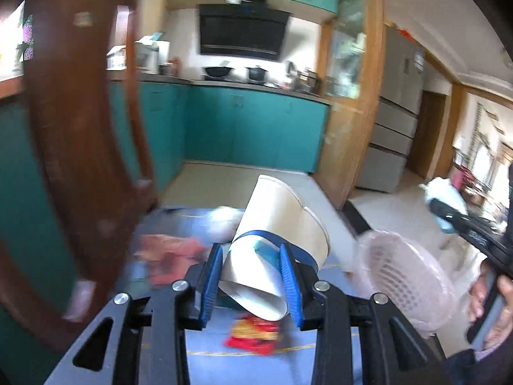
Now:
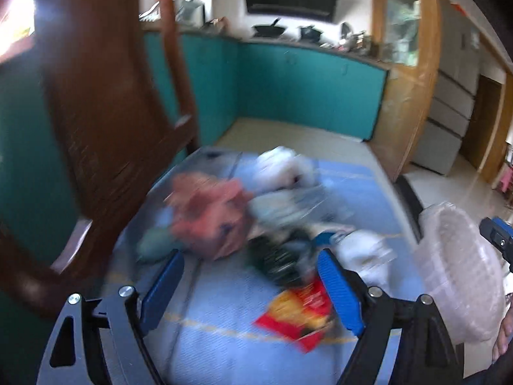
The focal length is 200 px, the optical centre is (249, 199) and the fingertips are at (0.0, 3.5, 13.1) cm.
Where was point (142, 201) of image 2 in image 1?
[123, 259]
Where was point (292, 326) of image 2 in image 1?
[251, 340]
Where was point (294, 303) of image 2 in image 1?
[251, 322]
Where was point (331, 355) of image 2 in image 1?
[286, 359]
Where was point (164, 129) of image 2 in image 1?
[129, 187]
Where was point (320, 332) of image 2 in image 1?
[273, 343]
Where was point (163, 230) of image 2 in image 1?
[144, 282]
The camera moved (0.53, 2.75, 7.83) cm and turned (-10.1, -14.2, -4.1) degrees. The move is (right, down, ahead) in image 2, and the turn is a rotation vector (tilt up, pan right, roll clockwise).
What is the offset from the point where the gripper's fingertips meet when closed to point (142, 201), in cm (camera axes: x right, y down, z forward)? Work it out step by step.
In image 1: (123, 259)
Lens distortion: too large to triangulate
Depth by eye ≈ 23.2 cm
Right of the camera ≈ -13.8 cm
Down from the camera ≈ 0.3 cm
Offset = (right, down, depth) − fingertips = (-13.8, 0.3, 23.2) − (0.0, 3.5, 13.1) = (-13.8, -3.2, 10.1) cm
Is that point where the fingertips would close? no
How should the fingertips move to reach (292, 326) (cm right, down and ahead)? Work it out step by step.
In image 1: (251, 340)
Lens distortion: too large to triangulate
Depth by eye ≈ 15.7 cm
Right of the camera ≈ 4.1 cm
Down from the camera ≈ 11.9 cm
Offset = (right, down, depth) − fingertips = (4.1, 11.9, 15.7) − (0.0, 3.5, 13.1) = (4.1, 8.4, 2.6) cm
Is that point where the fingertips would close? no
